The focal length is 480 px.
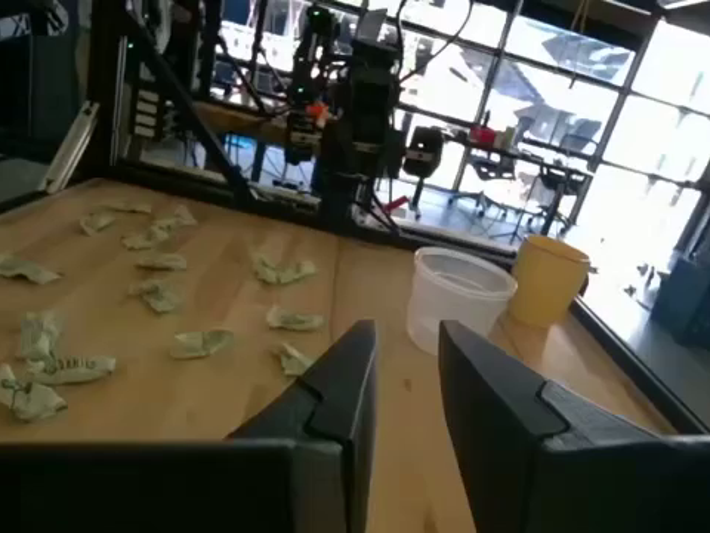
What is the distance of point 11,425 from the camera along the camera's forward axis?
285 mm

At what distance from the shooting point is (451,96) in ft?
13.743

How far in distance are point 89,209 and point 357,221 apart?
0.369 meters

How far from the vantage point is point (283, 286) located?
54.2cm

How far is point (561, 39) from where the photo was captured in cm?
394.9

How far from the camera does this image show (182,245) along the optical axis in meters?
0.578

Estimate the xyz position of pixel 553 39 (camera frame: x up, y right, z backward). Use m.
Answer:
(1.910, 1.675, -3.959)

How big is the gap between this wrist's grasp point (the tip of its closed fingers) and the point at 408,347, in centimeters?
38.4

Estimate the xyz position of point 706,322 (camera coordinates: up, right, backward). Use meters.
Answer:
(-0.359, 2.272, -3.010)

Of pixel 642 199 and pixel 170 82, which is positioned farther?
pixel 642 199

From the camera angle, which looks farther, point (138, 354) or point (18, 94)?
point (18, 94)

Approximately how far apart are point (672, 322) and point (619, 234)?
134.5 cm

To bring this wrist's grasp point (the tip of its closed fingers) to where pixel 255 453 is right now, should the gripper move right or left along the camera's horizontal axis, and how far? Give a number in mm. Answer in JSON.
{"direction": "left", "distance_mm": 22}

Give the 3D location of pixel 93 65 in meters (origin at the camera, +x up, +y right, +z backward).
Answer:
(0.282, -0.367, -0.685)

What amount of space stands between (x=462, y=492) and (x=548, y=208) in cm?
432.9

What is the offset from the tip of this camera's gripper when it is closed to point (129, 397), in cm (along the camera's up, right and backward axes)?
(-7.0, -16.6, -22.0)

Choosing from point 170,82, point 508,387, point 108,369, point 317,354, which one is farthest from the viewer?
point 170,82

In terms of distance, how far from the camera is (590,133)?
411.0cm

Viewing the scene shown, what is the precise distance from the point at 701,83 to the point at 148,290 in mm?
4812

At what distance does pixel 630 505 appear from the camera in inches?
1.74

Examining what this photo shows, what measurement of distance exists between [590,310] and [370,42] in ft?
1.535

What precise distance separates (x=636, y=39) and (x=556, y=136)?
0.972 m

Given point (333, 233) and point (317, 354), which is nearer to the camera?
point (317, 354)

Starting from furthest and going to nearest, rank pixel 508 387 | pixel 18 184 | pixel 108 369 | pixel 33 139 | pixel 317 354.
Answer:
pixel 33 139 > pixel 18 184 > pixel 317 354 > pixel 108 369 > pixel 508 387

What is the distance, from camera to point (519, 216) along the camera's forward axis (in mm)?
4334

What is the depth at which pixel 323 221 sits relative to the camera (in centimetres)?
75.7

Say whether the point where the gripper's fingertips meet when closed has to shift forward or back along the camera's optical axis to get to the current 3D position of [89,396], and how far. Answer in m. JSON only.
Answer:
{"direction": "forward", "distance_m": 0.213}
